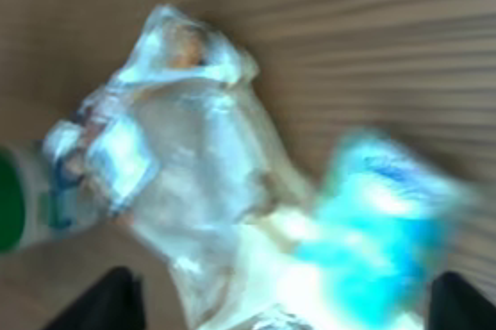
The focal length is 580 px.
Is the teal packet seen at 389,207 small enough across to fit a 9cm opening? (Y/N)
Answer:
Y
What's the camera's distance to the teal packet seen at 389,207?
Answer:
0.225m
